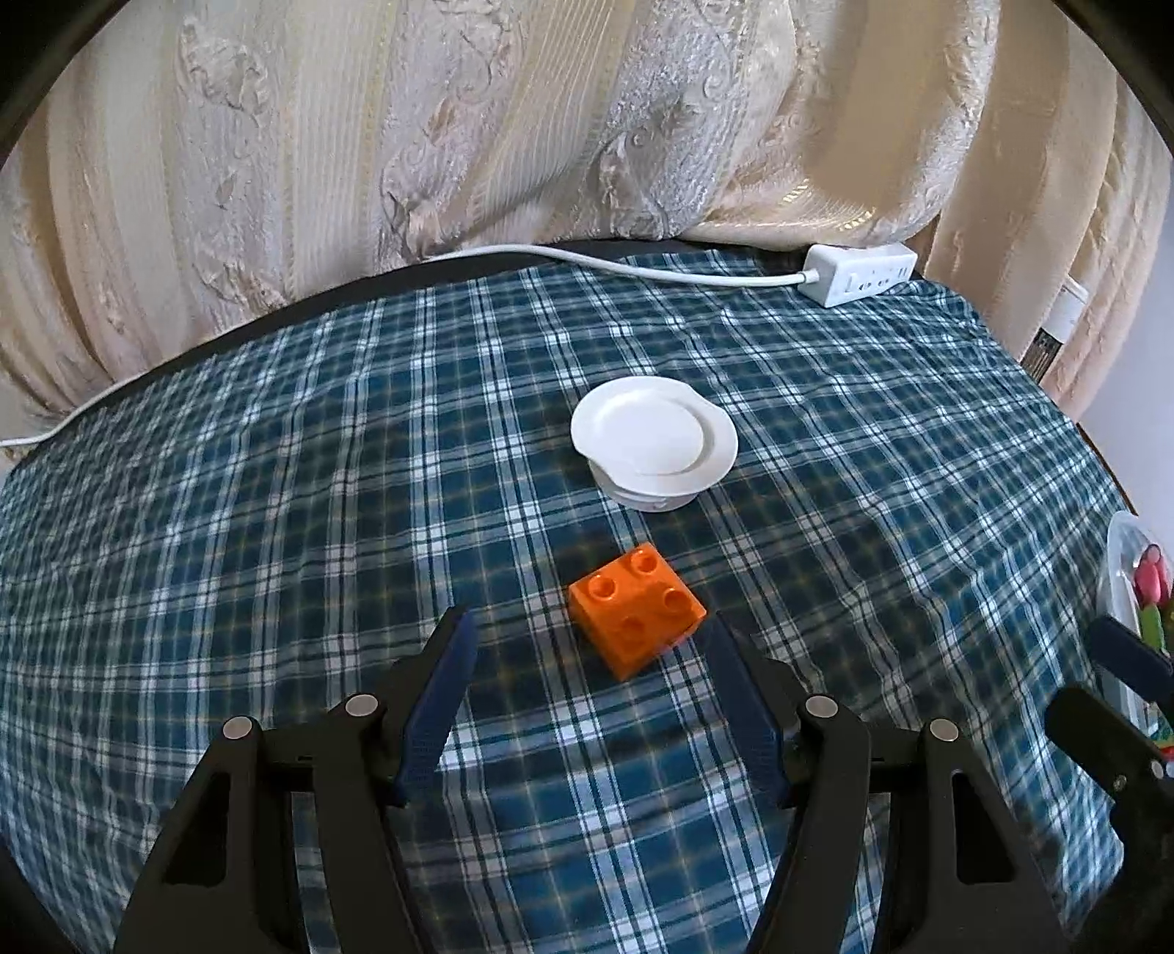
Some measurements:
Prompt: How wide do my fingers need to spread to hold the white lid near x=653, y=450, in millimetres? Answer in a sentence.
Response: The breadth of the white lid near x=653, y=450 is about 65 mm.

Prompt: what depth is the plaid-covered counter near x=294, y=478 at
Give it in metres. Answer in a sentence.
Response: The camera sees the plaid-covered counter near x=294, y=478 at a depth of 0.184 m.

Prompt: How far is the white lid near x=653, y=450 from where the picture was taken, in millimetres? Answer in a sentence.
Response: From the viewpoint of this photo, the white lid near x=653, y=450 is 172 mm away.

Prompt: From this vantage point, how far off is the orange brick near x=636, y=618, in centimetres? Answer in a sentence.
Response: The estimated depth of the orange brick near x=636, y=618 from the camera is 13.2 cm.

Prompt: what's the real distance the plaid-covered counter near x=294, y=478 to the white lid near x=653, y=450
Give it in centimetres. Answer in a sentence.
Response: distance from the plaid-covered counter near x=294, y=478 to the white lid near x=653, y=450 is roughly 16.6 cm

